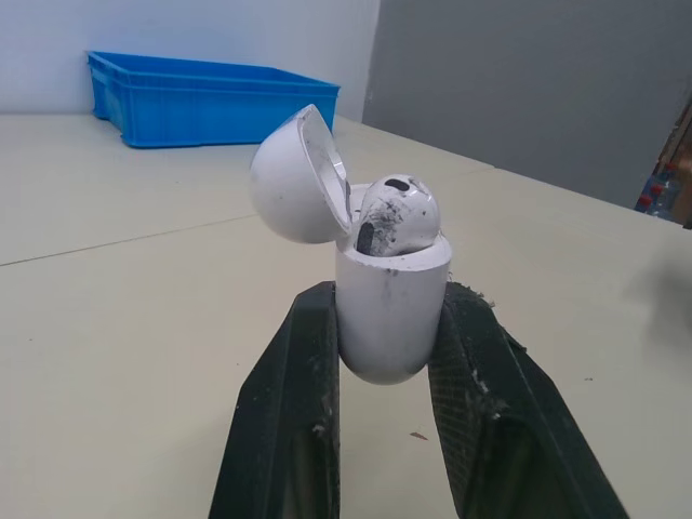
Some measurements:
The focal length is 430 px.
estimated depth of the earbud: 0.07 m
